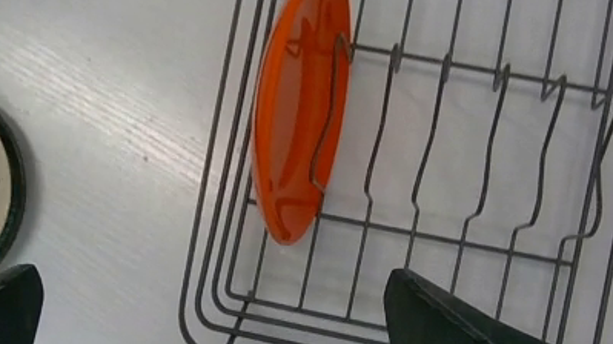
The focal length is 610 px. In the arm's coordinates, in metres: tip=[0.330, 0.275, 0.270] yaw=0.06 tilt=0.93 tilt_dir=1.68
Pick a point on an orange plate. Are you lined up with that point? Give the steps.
Orange plate: at (300, 108)
Going straight down, the gripper lands at: (245, 261)
Offset right in the picture ≈ 0.032 m
Offset up in the picture ≈ 0.082 m
Picture right, in the arm's axes = (cos(yaw), sin(yaw)) = (cos(0.06), sin(0.06)) = (0.998, 0.060)
Picture up, in the arm's axes = (-sin(yaw), cos(yaw)) = (-0.060, 0.998)
Move = offset right × picture right + offset up × picture up = 0.032 × (0.998, 0.060) + 0.082 × (-0.060, 0.998) = (0.027, 0.084) m
Target = tip + move = (0.330, 0.275) + (0.027, 0.084) = (0.357, 0.359) m
Distance to move = √(0.027² + 0.084²) = 0.088 m
Lined up (within 0.02 m)? 0.088 ≥ 0.02, so no
